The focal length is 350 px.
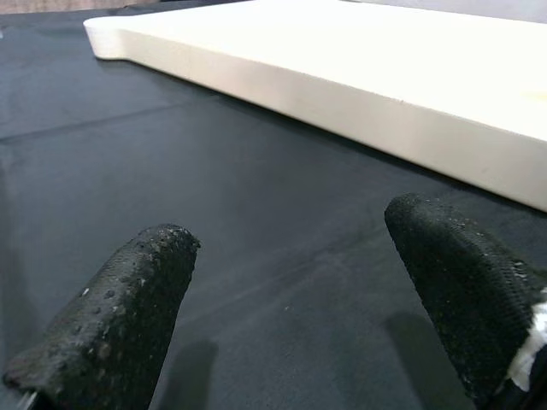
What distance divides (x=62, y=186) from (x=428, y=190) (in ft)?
0.721

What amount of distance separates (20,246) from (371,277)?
17.2 centimetres

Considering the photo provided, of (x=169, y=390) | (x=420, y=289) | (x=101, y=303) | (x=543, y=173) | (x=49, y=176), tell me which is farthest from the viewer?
(x=49, y=176)

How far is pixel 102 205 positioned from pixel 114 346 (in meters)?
0.157

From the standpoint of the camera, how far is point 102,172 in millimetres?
225

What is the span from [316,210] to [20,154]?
21.0cm

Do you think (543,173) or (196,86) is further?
(196,86)

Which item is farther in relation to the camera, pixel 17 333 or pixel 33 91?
pixel 33 91

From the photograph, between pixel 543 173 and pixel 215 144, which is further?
pixel 215 144

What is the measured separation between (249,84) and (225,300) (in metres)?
0.184

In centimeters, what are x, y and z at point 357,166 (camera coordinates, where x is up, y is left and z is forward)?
(2.4, -5.5, 22.7)

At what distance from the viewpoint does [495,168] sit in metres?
0.183

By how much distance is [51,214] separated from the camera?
7.54 inches

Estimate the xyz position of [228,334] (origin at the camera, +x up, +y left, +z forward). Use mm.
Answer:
(-52, 18, 136)

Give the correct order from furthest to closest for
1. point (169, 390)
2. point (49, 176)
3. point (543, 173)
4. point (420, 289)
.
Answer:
point (49, 176), point (543, 173), point (169, 390), point (420, 289)

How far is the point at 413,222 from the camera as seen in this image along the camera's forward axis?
0.290 ft

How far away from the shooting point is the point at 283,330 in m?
0.138

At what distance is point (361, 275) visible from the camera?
161 millimetres

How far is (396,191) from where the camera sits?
0.674 ft

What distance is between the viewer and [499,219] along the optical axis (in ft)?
0.593

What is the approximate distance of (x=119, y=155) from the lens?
0.242m

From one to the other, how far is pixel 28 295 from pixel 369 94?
0.205 m

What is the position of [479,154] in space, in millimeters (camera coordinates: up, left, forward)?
(26, -110, 183)
